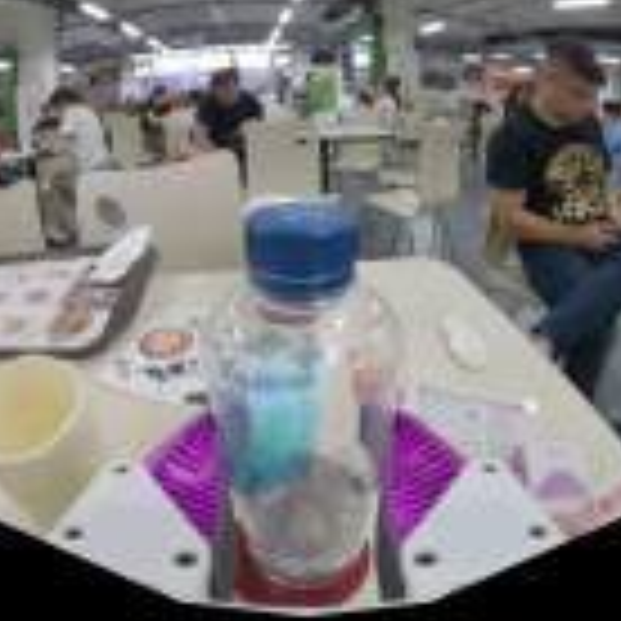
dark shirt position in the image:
(555, 177)
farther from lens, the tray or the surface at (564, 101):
The surface at (564, 101)
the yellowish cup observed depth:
207 mm
